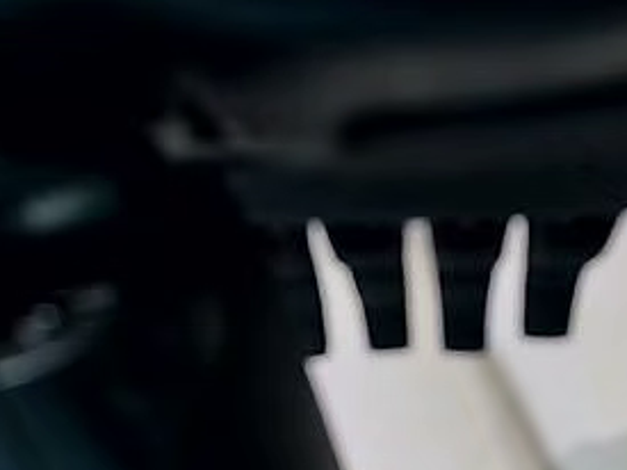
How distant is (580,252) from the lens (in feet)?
0.38

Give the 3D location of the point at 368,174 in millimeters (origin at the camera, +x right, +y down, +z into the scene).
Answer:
(5, -6, 68)

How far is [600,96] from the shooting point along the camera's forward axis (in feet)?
0.18

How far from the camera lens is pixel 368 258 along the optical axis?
4.89 inches

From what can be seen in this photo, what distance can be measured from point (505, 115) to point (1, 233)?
0.139ft

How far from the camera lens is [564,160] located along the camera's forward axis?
0.214 ft

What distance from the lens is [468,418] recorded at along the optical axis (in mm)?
330

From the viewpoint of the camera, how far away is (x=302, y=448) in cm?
6.7

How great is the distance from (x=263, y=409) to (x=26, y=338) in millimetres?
19

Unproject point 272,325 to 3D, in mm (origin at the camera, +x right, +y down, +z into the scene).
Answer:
(-4, 9, 66)

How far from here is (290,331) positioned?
0.225 ft

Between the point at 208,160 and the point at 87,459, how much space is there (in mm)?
26

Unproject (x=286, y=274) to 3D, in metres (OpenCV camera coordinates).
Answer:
(-0.004, 0.006, 0.109)

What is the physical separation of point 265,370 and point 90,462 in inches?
0.63

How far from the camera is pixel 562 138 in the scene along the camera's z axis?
0.199 ft

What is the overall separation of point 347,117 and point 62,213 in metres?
0.02

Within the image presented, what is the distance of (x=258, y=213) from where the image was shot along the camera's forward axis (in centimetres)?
7.6

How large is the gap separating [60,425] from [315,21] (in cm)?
3.5
